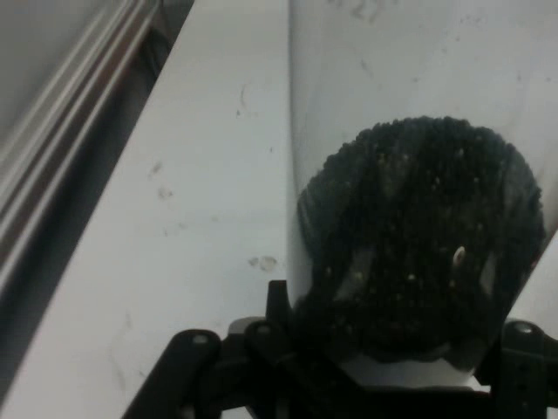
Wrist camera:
rail position in the image: x=61, y=147
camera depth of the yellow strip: yellow strip not visible
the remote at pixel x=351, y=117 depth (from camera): not in view
white counter in view: Y
